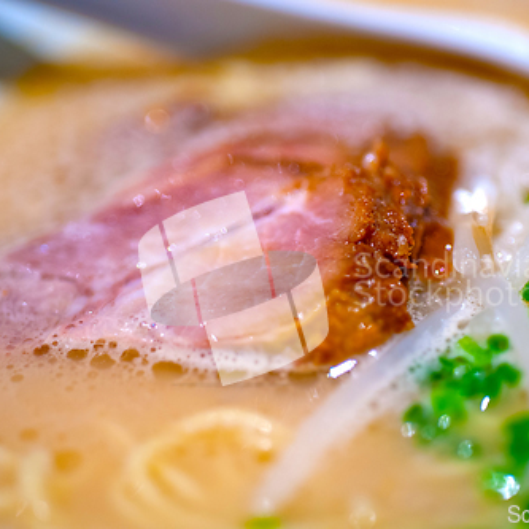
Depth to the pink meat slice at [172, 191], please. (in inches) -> 4.5 in
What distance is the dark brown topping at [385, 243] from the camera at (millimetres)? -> 100 mm
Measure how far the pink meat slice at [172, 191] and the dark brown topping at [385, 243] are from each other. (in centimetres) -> 3.8 cm
